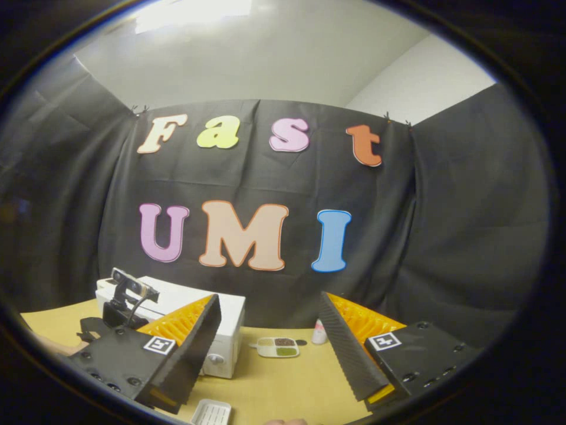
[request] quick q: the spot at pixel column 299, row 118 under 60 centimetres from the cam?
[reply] No
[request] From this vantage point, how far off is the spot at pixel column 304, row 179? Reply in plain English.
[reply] The spot at pixel column 304, row 179 appears at a camera distance of 82.8 centimetres.
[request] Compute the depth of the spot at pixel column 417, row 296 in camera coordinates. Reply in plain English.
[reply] The spot at pixel column 417, row 296 appears at a camera distance of 62.4 centimetres.
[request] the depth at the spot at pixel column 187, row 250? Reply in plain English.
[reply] The depth of the spot at pixel column 187, row 250 is 73.5 centimetres.
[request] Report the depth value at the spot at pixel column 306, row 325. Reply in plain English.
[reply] The image puts the spot at pixel column 306, row 325 at a depth of 73.9 centimetres.
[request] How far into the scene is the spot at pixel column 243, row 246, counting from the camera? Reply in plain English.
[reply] The distance between the lens and the spot at pixel column 243, row 246 is 75.9 centimetres.
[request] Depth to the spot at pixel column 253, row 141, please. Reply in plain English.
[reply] The depth of the spot at pixel column 253, row 141 is 84.3 centimetres.
